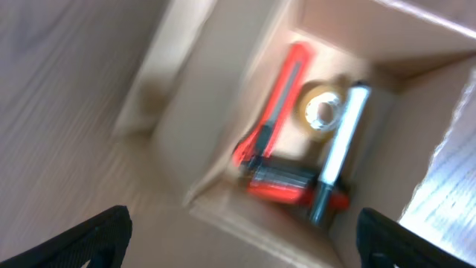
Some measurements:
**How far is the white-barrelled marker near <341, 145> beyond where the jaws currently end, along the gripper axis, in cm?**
14cm

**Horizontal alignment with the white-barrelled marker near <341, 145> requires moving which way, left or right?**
right

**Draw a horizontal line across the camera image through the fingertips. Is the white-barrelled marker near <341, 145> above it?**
yes

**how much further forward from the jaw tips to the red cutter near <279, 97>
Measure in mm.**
183mm

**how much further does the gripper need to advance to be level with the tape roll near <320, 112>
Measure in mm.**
169mm

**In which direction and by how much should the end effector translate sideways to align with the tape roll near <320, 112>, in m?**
0.09m to the right

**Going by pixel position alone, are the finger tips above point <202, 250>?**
yes

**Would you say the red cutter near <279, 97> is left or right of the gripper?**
right

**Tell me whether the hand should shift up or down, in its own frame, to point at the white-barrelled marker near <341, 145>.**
down

